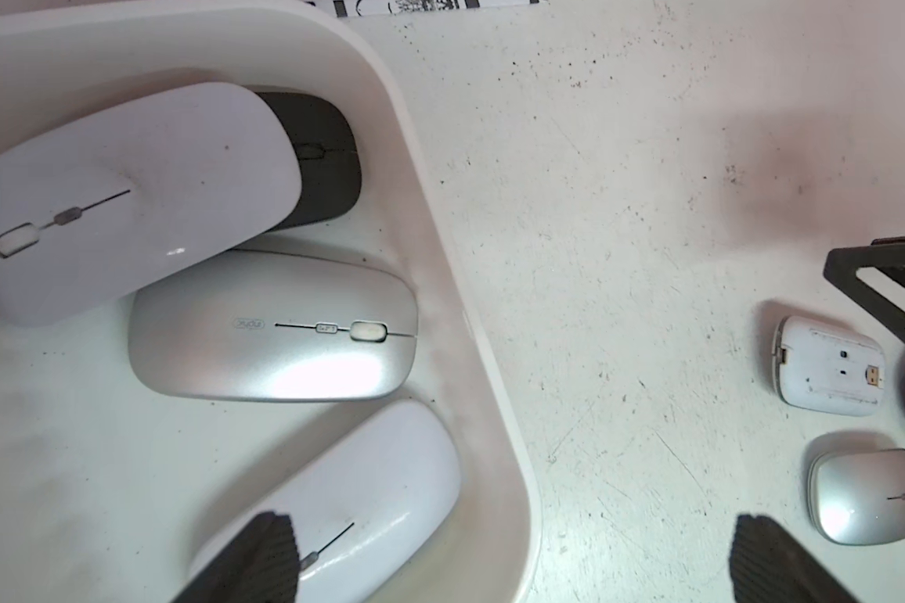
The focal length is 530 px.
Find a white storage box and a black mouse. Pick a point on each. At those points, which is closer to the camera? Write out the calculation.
White storage box: at (77, 477), depth ~ 19.9 cm
Black mouse: at (318, 128), depth ~ 23.7 cm
Depths: 19.9 < 23.7
Closer: white storage box
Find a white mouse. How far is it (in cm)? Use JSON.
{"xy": [130, 193], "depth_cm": 18.7}
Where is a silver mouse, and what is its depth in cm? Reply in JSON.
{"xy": [260, 327], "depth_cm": 21.2}
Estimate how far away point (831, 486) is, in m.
0.348
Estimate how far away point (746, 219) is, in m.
0.372
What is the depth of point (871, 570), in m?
0.372
